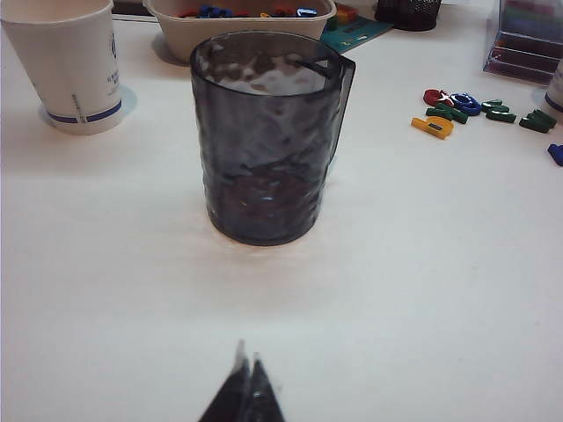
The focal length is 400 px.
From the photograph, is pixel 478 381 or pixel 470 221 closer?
pixel 478 381

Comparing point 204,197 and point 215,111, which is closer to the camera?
point 215,111

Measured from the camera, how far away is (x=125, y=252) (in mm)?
225

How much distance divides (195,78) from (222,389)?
138mm

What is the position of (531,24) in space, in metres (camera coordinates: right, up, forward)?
(0.272, 0.206, 0.444)

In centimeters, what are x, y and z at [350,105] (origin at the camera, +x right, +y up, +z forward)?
(5.8, 9.5, 36.5)

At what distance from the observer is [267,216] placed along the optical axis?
219 mm

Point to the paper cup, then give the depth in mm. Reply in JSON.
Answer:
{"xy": [67, 66], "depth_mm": 263}

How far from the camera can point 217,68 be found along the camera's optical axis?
217mm

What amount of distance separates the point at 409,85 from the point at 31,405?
0.390 meters

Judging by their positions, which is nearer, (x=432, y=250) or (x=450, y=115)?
(x=432, y=250)

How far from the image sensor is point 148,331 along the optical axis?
0.628 feet

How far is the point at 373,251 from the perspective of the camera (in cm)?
23.8

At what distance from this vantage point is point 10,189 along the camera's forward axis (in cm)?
25.5

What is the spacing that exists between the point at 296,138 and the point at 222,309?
0.306ft

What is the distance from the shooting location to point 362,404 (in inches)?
6.83

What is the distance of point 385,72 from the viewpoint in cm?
42.3

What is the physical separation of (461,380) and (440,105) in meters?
0.254
